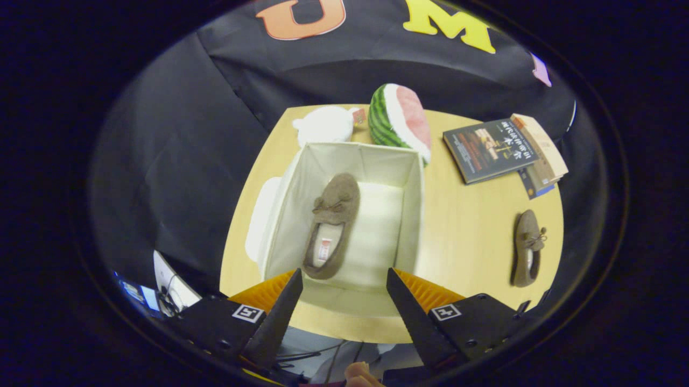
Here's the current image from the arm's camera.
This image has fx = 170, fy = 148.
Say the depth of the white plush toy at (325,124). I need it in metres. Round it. Roughly 0.38 metres.
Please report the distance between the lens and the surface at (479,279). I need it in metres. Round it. It's 0.27 metres away.
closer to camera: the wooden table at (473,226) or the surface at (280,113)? That's the wooden table at (473,226).
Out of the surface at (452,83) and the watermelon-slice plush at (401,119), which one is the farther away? The more distant is the surface at (452,83).
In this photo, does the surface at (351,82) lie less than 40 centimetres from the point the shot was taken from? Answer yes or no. no
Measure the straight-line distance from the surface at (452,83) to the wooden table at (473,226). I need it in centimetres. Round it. My estimate is 57 centimetres.
